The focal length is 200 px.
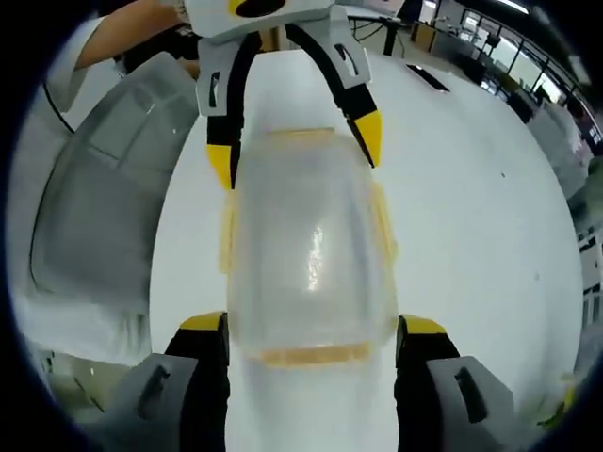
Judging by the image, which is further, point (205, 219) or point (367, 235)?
point (205, 219)

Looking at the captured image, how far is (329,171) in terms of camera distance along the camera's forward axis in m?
0.17

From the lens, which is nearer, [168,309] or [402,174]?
[168,309]

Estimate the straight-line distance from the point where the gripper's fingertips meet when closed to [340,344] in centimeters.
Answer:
3.3

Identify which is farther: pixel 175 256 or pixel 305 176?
pixel 175 256

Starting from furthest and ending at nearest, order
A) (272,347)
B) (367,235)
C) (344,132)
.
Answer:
1. (344,132)
2. (367,235)
3. (272,347)

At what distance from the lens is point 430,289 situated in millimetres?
179

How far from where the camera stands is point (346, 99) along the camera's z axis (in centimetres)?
11.2

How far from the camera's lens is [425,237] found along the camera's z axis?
20.0 cm

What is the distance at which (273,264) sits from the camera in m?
0.15

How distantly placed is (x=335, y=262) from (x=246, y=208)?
0.294 feet

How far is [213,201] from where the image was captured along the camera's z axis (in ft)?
0.72

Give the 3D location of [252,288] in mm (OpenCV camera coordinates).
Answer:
(-44, 46, 145)

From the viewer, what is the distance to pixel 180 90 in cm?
26.8

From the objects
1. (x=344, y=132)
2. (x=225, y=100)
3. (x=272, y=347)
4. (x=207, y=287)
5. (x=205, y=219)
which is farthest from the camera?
(x=344, y=132)

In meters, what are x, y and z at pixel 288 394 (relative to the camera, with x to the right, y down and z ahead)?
(-0.019, 0.161, 0.144)

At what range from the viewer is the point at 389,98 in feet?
0.99

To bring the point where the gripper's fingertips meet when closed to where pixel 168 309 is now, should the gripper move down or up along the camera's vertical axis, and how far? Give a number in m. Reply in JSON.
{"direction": "down", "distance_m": 0.037}

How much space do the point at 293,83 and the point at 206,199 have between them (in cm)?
28.9

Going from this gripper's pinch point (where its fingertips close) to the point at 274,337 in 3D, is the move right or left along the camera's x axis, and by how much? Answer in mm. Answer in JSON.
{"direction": "left", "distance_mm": 37}

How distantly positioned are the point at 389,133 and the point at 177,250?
1.094ft

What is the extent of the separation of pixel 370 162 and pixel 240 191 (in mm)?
119

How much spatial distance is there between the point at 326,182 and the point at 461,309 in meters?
0.21

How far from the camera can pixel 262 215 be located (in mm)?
164

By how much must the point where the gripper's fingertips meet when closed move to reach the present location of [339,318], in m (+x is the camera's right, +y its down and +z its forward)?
(0.011, 0.010, 0.007)

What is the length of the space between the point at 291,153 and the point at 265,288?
0.411 ft

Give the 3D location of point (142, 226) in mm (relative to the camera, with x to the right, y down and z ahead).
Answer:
(-236, -4, 210)
